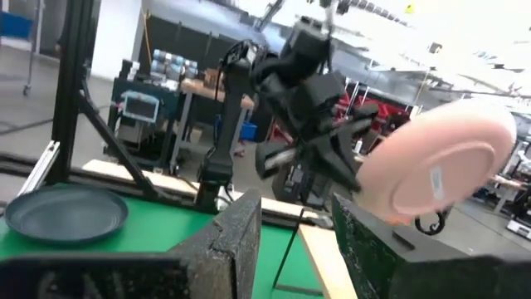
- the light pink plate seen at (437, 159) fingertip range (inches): 9.8
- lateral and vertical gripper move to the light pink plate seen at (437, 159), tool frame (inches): right by 6.8; down by 2.1
